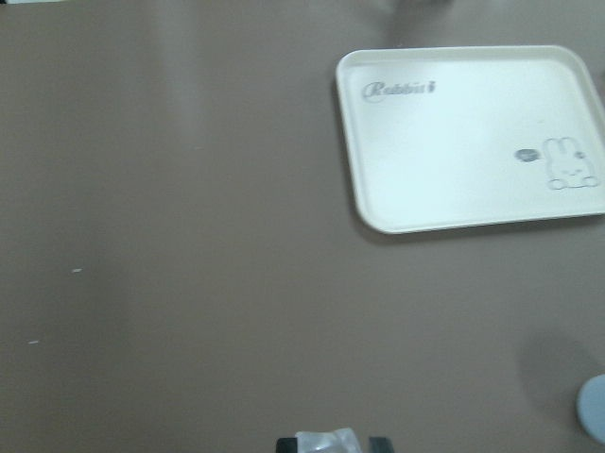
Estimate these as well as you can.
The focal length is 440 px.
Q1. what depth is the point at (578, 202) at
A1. 46.1 centimeters.

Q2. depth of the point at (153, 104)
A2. 45.3 centimeters.

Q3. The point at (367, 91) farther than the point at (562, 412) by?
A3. 10.3 centimeters.

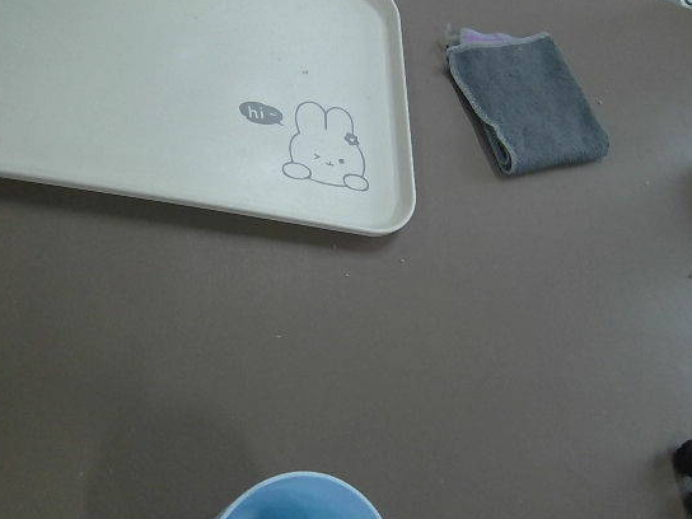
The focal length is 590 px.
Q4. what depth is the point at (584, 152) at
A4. 48.7 centimeters.

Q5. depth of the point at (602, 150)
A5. 49.8 centimeters.

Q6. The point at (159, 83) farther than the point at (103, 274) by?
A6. 5.6 centimeters.

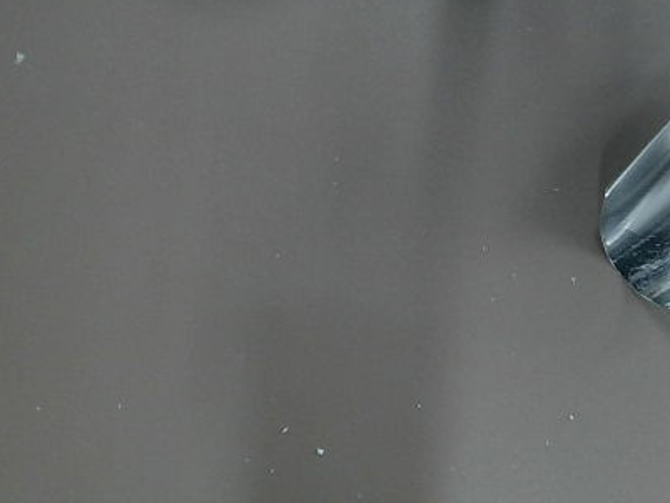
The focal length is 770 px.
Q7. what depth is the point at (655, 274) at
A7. 33.0 centimeters.

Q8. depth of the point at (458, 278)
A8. 36.1 centimeters.

